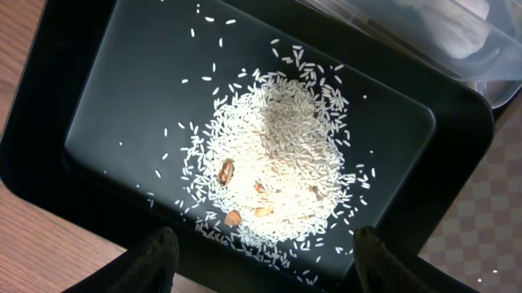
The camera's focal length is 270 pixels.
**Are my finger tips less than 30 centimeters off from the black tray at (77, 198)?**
Yes.

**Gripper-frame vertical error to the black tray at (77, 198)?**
4.7 centimeters down.

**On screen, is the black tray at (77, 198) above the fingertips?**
Yes.

